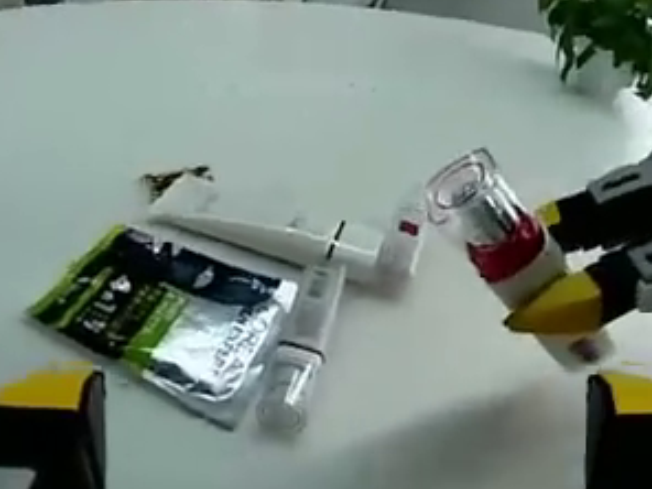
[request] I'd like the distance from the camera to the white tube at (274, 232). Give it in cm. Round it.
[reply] Estimated at 35 centimetres.
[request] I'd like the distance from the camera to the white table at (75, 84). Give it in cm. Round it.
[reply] Estimated at 54 centimetres.
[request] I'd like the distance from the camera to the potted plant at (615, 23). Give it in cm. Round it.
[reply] Estimated at 76 centimetres.
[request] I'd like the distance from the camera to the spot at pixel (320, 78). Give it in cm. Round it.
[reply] Estimated at 67 centimetres.
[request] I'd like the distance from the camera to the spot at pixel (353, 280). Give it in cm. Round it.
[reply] Estimated at 35 centimetres.
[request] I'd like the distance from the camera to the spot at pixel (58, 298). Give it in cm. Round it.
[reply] Estimated at 29 centimetres.
